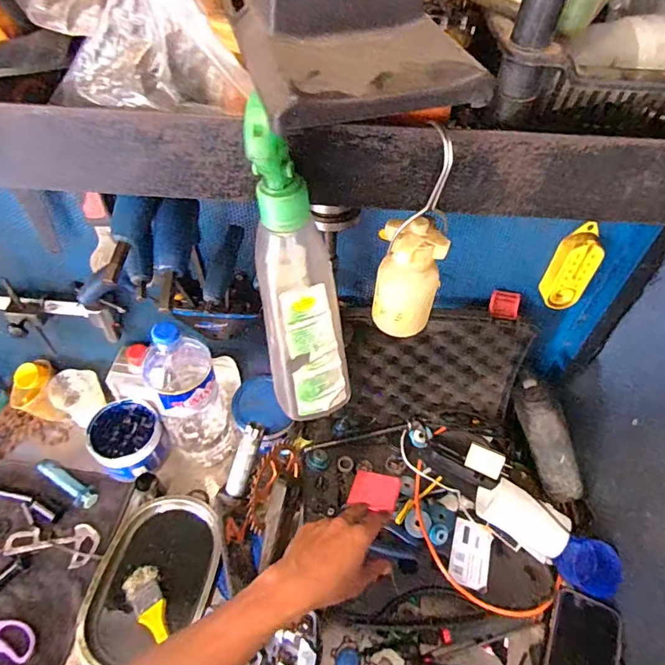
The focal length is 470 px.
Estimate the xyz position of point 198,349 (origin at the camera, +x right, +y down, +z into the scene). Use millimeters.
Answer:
(-186, 23, 658)

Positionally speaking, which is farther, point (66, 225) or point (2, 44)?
point (66, 225)

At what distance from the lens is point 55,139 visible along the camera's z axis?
25.1 cm

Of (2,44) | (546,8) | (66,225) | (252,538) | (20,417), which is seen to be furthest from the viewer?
(20,417)

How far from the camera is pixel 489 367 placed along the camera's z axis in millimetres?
712

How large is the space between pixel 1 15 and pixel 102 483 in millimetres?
666

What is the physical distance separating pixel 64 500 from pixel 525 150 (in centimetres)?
77.3

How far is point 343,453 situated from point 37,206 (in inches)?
21.12

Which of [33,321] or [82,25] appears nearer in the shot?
[82,25]

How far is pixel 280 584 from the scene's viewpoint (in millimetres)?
480

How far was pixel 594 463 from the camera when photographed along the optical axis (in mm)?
668

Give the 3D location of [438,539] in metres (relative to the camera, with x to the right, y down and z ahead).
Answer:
(0.144, 0.280, 0.639)

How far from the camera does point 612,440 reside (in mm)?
636

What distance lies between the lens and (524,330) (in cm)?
65.5

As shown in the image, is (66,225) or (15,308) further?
(15,308)

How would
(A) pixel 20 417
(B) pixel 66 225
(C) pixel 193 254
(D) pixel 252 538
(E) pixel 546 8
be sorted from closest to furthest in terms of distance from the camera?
(E) pixel 546 8 < (C) pixel 193 254 < (B) pixel 66 225 < (D) pixel 252 538 < (A) pixel 20 417

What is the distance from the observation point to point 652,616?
1.810 feet

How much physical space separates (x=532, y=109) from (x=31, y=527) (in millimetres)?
815

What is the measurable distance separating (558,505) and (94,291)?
714 mm

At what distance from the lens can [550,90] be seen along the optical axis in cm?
24.0

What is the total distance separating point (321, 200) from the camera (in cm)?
25.6

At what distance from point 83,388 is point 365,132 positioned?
74.0cm

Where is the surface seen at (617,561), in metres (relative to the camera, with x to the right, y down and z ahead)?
(0.371, 0.297, 0.609)
